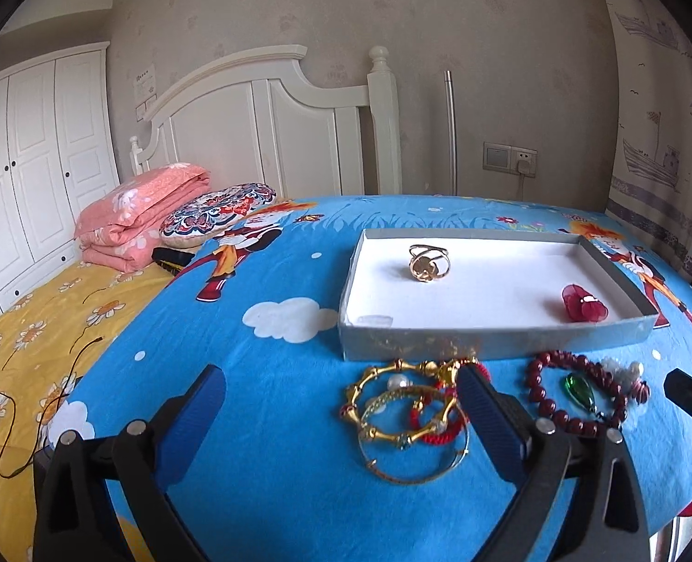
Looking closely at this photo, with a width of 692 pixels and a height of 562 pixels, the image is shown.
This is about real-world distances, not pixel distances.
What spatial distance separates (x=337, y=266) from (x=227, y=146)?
1.012m

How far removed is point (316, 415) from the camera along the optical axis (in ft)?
0.527

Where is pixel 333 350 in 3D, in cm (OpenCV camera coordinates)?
(-0.9, 5.2, 20.9)

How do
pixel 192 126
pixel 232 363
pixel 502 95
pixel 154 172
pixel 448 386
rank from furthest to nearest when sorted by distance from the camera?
pixel 192 126, pixel 154 172, pixel 502 95, pixel 232 363, pixel 448 386

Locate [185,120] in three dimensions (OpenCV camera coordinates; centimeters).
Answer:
(-74.8, -76.1, 103.0)

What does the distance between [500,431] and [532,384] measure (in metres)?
0.111

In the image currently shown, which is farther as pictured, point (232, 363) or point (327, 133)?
point (327, 133)

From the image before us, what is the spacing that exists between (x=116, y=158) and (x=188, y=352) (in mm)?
2210

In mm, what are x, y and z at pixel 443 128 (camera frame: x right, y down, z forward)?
(301, -473, 758)

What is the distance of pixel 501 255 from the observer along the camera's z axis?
0.972 ft

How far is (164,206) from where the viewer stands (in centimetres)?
92.2

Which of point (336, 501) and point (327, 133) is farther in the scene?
point (327, 133)

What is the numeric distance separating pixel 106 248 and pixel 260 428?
115.3cm

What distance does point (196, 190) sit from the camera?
3.498ft

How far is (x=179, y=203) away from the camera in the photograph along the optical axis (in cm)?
98.6

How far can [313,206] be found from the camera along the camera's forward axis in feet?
1.660

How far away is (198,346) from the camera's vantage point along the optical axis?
0.222m

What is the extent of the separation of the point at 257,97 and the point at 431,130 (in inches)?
25.25

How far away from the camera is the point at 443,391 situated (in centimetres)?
15.4

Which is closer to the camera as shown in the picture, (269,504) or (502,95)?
(269,504)

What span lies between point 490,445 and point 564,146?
37.53 inches

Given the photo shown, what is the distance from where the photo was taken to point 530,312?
21.5cm

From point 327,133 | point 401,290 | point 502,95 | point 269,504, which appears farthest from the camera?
point 327,133
